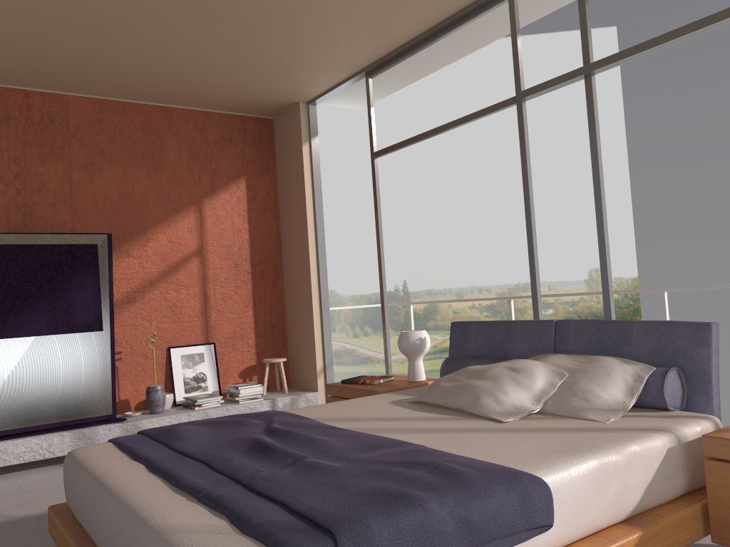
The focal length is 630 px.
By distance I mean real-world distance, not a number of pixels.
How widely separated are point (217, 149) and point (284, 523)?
209 inches

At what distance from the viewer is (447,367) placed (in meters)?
3.84

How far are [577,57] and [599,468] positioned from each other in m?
23.4

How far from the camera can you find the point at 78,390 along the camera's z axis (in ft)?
16.6

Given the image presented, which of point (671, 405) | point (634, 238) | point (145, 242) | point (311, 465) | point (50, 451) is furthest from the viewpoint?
point (634, 238)

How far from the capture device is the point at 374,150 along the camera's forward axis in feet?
18.2

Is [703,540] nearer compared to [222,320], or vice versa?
[703,540]

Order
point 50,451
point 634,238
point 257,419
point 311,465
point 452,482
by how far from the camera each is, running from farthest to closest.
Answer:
1. point 634,238
2. point 50,451
3. point 257,419
4. point 311,465
5. point 452,482

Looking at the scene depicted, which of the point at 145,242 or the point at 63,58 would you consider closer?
the point at 63,58

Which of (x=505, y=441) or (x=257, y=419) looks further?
(x=257, y=419)

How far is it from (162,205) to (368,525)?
5032mm

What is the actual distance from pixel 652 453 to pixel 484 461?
671mm

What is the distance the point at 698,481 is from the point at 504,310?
67.7ft

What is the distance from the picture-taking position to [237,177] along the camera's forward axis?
6.49 meters

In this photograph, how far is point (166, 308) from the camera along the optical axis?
5.98m

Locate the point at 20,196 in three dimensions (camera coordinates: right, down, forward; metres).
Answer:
(-2.92, -0.65, 5.35)

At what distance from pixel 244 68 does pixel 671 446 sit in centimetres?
438

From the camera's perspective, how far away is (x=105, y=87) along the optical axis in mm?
5557

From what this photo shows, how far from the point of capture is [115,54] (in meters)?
4.88

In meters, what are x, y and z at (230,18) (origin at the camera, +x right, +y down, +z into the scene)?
(-0.94, -1.78, 4.40)

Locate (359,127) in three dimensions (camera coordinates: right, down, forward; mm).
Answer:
(-198, -5425, 23410)

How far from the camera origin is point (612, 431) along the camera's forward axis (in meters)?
2.43

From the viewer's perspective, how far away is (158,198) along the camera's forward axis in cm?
602
